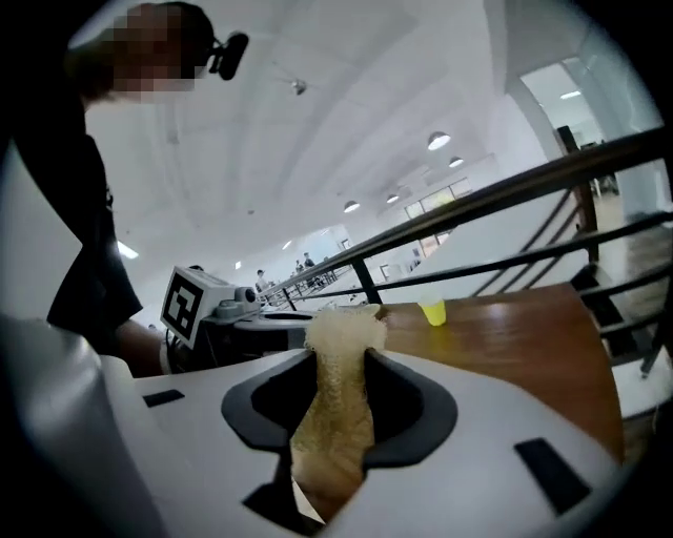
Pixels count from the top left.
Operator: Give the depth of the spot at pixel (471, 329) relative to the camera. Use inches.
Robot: Around 12.1 in
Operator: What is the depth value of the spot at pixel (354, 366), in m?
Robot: Around 0.100 m
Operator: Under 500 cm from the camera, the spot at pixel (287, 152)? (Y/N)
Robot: Y
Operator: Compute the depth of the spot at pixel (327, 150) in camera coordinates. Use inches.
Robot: Around 135.8 in
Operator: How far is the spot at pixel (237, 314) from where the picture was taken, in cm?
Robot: Around 14.6 cm
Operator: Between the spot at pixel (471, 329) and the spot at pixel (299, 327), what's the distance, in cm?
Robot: Around 40.5 cm
